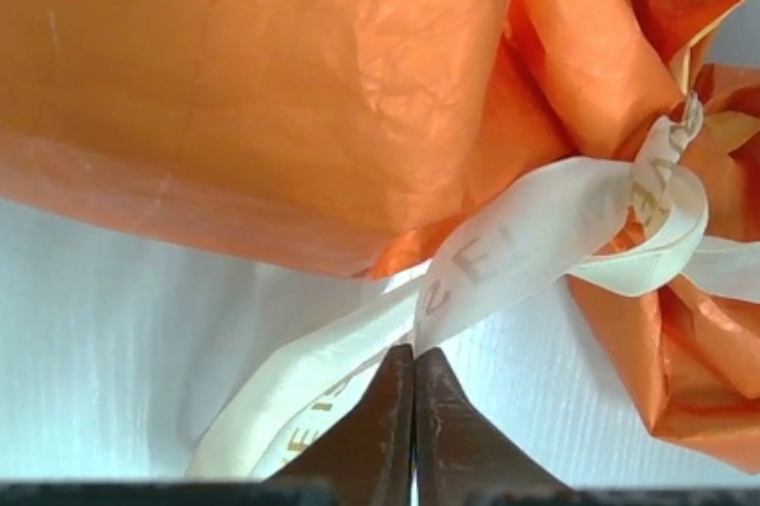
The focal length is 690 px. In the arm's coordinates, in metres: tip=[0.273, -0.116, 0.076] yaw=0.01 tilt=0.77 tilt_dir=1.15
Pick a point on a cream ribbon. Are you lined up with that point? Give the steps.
Cream ribbon: pixel (528, 238)
Going straight down, the gripper lands at: (359, 296)
Error right in the image ≈ 0.024 m
Error up in the image ≈ 0.022 m
Image right, in the arm's axes = (cos(yaw), sin(yaw)) = (cos(0.01), sin(0.01)) = (1.000, 0.010)
Image up, in the arm's axes = (-sin(yaw), cos(yaw)) = (-0.010, 1.000)
Move = error right × image right + error up × image up = 0.024 × (1.000, 0.010) + 0.022 × (-0.010, 1.000) = (0.024, 0.022) m
Target = tip + move = (0.273, -0.116) + (0.024, 0.022) = (0.297, -0.094) m
Length of the move = √(0.024² + 0.022²) = 0.033 m
Lined up (within 0.02 m)? 0.033 ≥ 0.02, so no
